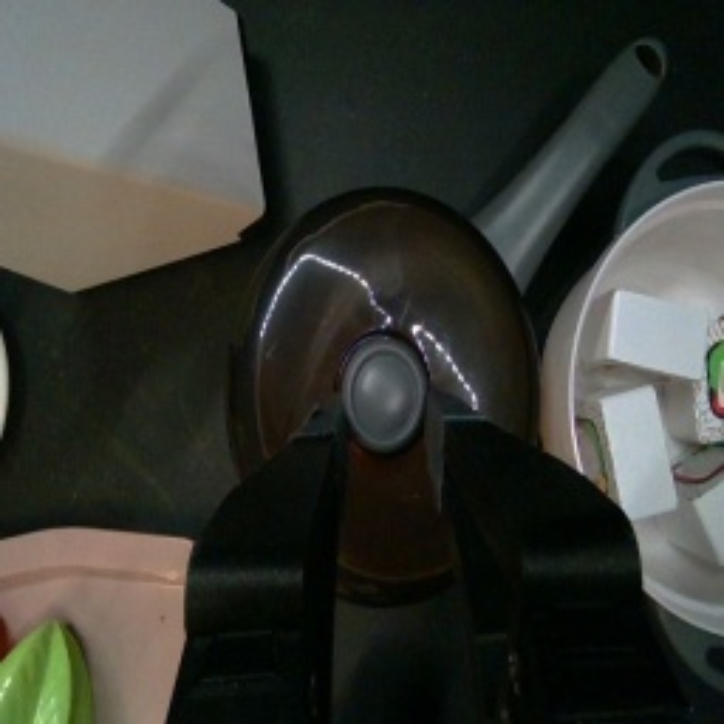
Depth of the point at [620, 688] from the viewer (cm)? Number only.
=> 6.3
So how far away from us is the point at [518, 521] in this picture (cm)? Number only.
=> 7.5
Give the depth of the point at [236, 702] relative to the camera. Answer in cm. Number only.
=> 6.5
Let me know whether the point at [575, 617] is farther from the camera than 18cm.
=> no
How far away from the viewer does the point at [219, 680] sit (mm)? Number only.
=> 67
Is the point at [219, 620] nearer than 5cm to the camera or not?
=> no
